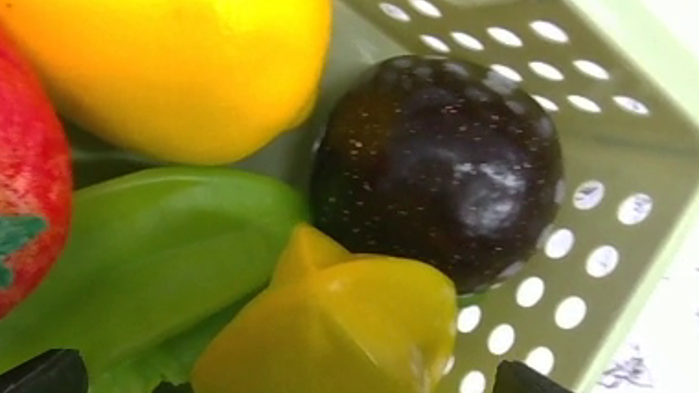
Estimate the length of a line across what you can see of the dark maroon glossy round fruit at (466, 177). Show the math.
True size ≈ 5.9 cm
Edge pixels: (328, 124), (555, 212)
Size in pixels = √((555 - 328)² + (212 - 124)²) = 243 px
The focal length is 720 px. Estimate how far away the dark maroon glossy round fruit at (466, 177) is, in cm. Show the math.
Depth = focal length · true size / size in pixels = 720 · 5.9 / 243 = 17.5 cm
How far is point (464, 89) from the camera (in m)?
0.169
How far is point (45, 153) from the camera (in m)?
0.119
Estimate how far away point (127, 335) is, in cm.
16.8
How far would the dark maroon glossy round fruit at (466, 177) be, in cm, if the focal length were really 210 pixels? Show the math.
Depth = focal length · true size / size in pixels = 210 · 5.9 / 243 = 5.1 cm
